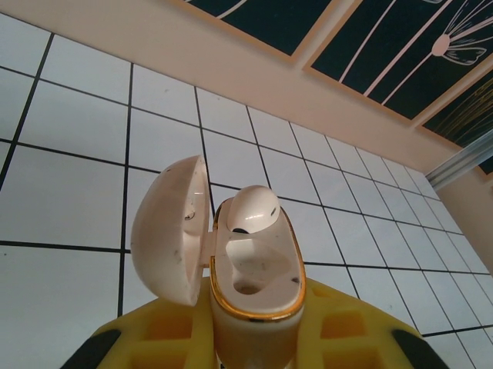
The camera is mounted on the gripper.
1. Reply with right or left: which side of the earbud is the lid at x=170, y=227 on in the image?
Left.
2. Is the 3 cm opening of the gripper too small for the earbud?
Nope.
